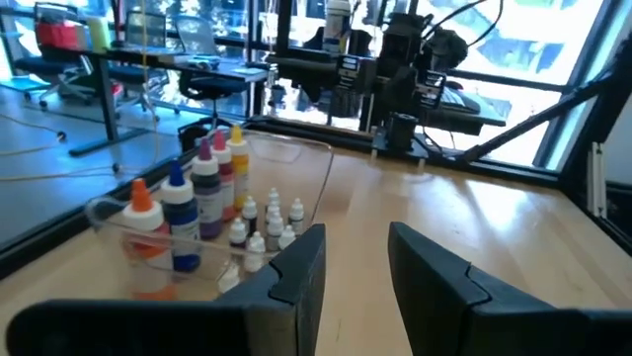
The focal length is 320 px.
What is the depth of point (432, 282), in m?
0.071
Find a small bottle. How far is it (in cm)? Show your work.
Position in the image: (179, 202)
Edges: (174, 160), (188, 271)
Span in the image = √((188 - 174)² + (271 - 160)²) = 112 px
Physical span ≈ 10.0 cm
Distance = focal length × physical span / span in the image = 320 × 10.0 / 112 = 28.6 cm
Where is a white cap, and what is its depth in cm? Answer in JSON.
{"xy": [288, 231], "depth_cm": 34.7}
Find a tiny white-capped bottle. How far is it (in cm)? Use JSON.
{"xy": [297, 213], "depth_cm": 40.6}
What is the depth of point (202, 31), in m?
2.659
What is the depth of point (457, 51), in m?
0.555
